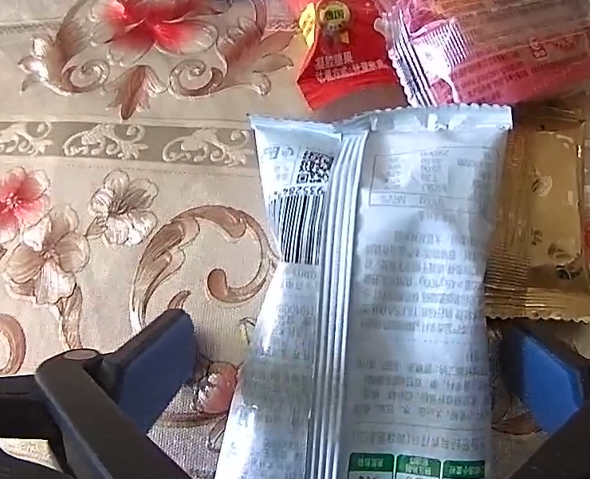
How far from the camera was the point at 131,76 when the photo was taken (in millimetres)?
200

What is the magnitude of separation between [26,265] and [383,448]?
120 millimetres

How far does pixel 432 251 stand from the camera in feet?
0.440

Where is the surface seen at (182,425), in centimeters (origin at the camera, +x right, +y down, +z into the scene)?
(-3.1, 5.0, 15.3)

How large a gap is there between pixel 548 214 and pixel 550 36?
0.054m

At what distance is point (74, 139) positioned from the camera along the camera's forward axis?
0.191 m

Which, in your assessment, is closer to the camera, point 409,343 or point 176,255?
point 409,343

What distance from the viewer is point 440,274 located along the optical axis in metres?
0.133

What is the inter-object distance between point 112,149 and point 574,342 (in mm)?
154

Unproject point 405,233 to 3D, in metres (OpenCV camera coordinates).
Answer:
(0.025, -0.001, 0.136)

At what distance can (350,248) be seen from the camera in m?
0.137

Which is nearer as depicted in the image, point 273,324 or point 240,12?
point 273,324

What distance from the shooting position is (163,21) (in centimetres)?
21.0

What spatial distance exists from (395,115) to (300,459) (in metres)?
0.092

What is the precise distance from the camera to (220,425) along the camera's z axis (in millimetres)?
153

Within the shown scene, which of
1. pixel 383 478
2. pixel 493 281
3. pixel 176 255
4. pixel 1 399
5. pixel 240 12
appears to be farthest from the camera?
pixel 240 12

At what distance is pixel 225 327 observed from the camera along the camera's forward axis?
0.163 m
